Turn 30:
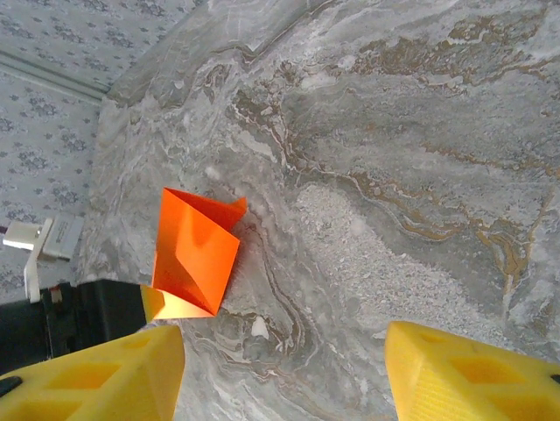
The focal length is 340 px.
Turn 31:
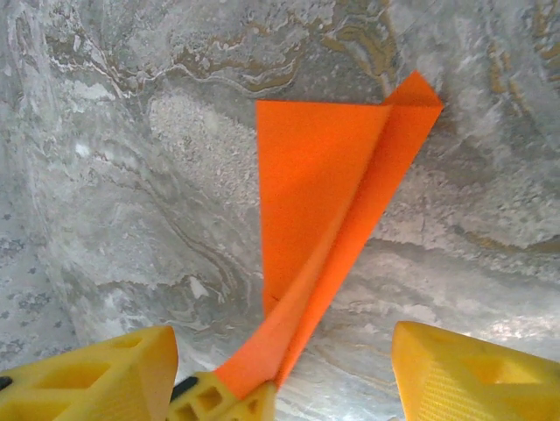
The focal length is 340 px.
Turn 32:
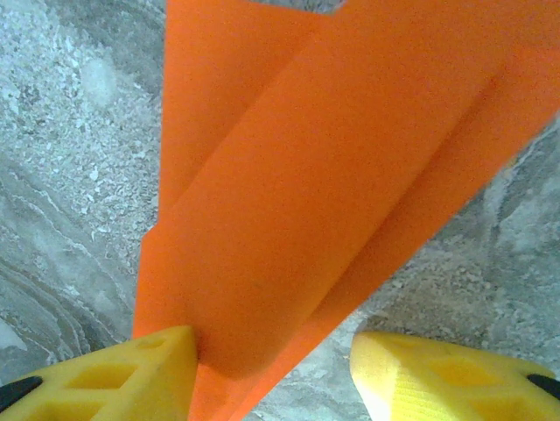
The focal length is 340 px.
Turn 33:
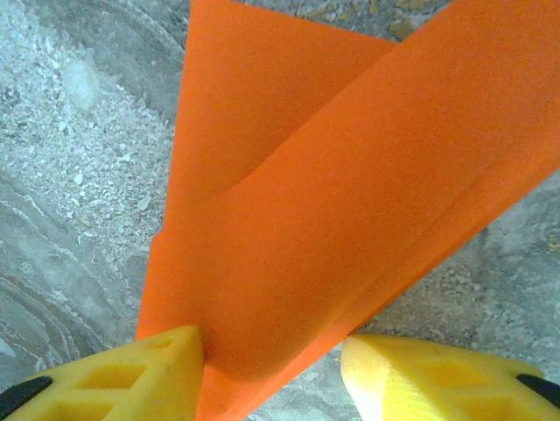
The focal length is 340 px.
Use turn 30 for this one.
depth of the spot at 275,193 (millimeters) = 310
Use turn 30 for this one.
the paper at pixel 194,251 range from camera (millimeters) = 328
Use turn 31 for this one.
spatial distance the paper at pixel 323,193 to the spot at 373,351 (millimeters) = 77
